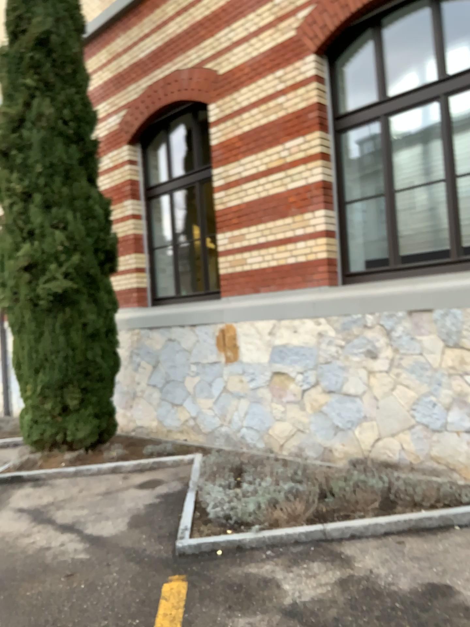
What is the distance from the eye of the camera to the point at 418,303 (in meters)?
4.53

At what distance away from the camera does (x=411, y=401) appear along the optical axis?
15.0ft

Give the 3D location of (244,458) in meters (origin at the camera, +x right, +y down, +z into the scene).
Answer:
(0.10, 1.35, 4.70)

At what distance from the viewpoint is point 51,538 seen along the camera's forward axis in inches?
158

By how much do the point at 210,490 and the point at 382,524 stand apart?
1.31m

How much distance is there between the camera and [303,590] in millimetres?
2926

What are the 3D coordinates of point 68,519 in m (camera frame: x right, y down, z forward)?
(-1.38, 1.77, 4.39)

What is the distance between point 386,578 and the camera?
2.95 metres

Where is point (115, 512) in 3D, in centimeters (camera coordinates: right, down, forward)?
(-100, 173, 445)

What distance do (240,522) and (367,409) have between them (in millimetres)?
1760

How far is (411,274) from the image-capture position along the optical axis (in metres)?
4.99

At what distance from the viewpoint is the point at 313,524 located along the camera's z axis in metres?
3.66

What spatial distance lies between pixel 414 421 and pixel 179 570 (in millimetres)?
2382

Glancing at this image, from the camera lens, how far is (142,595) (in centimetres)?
303

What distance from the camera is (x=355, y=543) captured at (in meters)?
3.41
